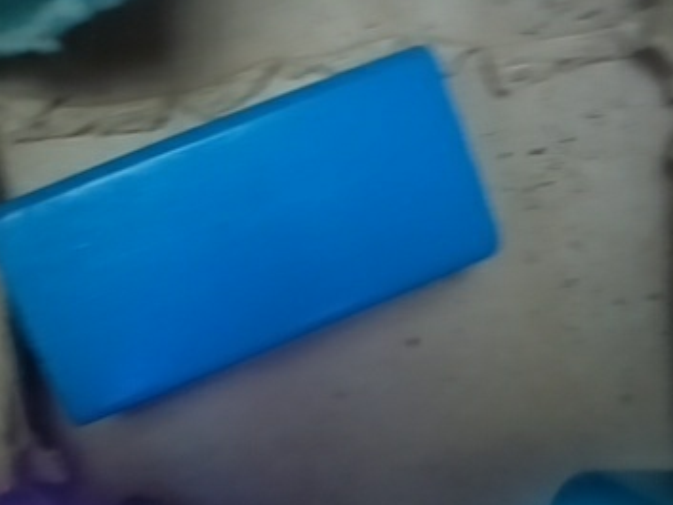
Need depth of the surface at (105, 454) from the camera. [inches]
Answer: 3.6 inches
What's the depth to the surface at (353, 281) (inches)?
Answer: 3.2 inches
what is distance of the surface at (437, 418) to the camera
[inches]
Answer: 3.9 inches
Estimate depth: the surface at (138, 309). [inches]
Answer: 3.0 inches
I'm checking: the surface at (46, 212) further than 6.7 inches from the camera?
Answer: nope
